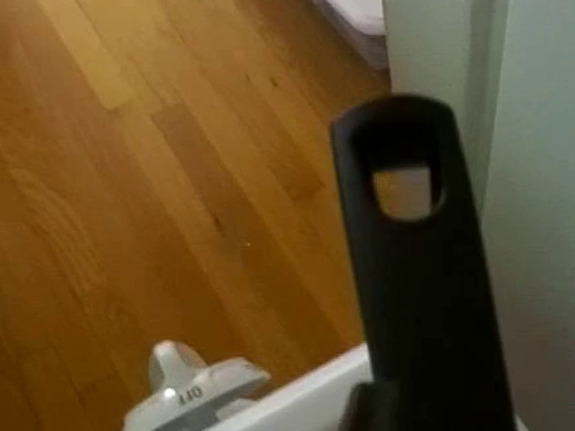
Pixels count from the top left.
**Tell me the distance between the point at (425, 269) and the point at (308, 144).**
4.5ft

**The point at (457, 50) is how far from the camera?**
1.4ft

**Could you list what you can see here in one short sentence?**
There is a black handle with a hole in it, a white knob, a white edge, a wooden floor and a pale wall or panel.

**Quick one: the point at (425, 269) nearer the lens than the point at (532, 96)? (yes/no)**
yes

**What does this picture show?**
It looks down past a black handle and the white edge of what looks like a stove, with a knob on its front, towards a wooden plank floor.

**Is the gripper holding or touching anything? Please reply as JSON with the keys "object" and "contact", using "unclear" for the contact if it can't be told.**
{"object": "black handle with a hole", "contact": "unclear"}

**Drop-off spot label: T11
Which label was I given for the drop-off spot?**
The label is T11.

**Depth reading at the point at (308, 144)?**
5.2ft

